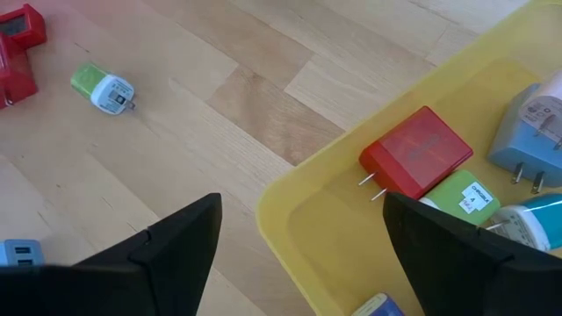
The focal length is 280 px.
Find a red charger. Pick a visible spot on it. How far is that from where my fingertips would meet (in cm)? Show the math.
Where the fingertips would meet: at (308, 206), depth ≈ 10.9 cm
Red charger: at (413, 157), depth ≈ 18.3 cm
Ahead = object depth − fingertip depth = 18.3 − 10.9 = 7.4 cm
Right of the fingertips ≈ 7.5 cm
Down from the fingertips ≈ -1.9 cm
Straight-line distance = √(ahead² + right² + down²) = √(7.4² + 7.5² + (-1.9)²) = 10.7 cm
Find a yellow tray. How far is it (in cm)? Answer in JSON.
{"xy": [320, 223], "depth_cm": 20.4}
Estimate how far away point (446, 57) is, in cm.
23.7
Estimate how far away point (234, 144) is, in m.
0.228
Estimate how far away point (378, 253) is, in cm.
19.5
